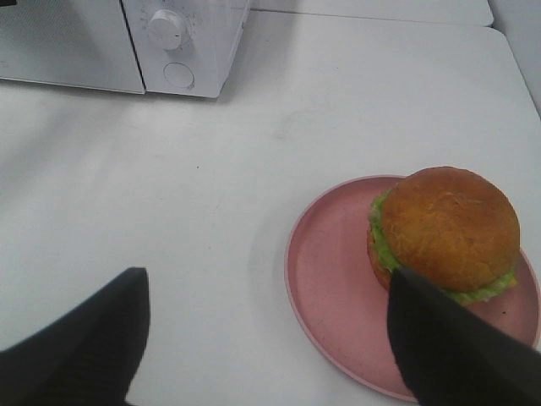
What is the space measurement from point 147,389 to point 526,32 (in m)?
0.63

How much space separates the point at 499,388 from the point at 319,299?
0.29m

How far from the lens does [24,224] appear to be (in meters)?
0.42

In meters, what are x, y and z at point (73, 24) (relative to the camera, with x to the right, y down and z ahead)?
(-0.215, -0.177, 0.466)

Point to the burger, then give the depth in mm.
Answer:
(444, 229), 304 mm

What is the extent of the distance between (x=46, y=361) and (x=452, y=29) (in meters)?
0.71

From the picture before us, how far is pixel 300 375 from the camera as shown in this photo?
32.7cm

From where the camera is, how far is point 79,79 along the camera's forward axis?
0.53 m

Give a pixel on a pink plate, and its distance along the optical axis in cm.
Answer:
(325,263), 38.0 cm

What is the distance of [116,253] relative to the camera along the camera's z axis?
39.6 cm

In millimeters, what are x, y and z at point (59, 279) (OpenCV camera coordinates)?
(-188, 83, 379)

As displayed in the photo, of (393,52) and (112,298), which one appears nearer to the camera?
(112,298)

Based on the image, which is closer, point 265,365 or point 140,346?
point 140,346

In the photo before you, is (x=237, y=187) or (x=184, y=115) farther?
(x=184, y=115)

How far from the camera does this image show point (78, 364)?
2.97 inches

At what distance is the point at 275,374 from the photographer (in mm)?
327

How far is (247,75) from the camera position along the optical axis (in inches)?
22.47

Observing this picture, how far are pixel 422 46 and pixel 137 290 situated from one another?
0.62 m

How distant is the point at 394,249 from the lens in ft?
1.06
